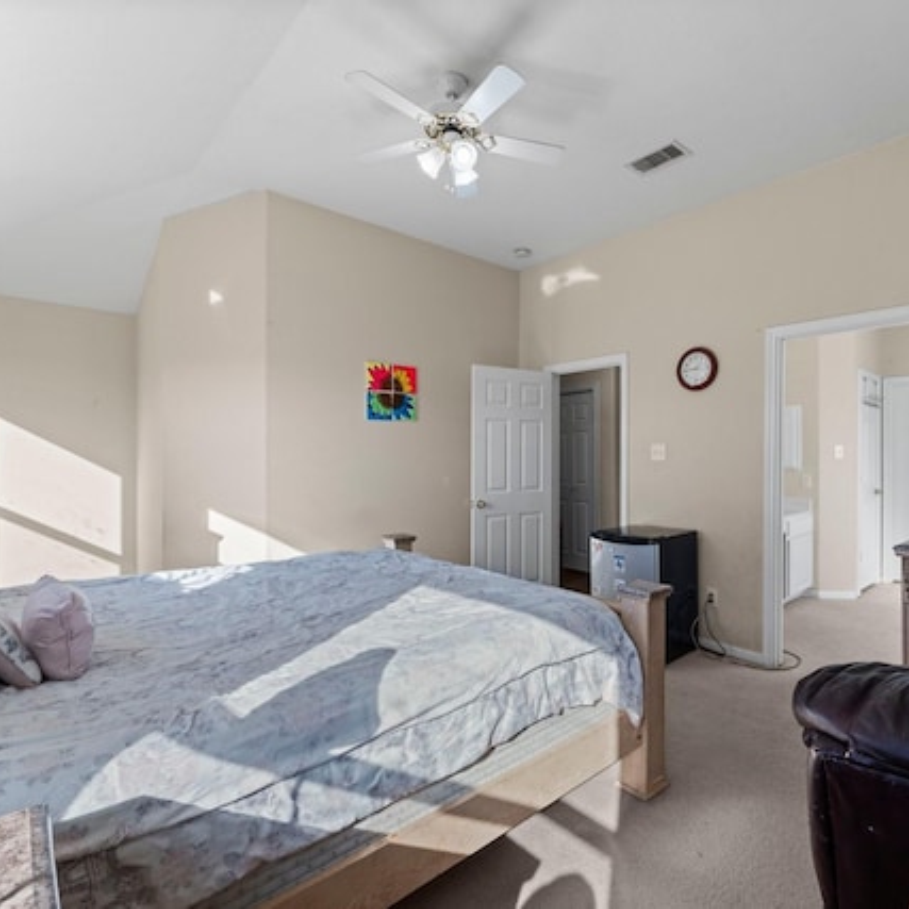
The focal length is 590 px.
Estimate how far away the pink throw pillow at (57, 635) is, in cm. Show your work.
Edges: (53, 576), (53, 681)
Actual span ≈ 26.8 cm
Span in the image = 681 - 576 = 105 px
Distance from the camera = focal length · actual span / span in the image = 590 · 26.8 / 105 = 150.6 cm
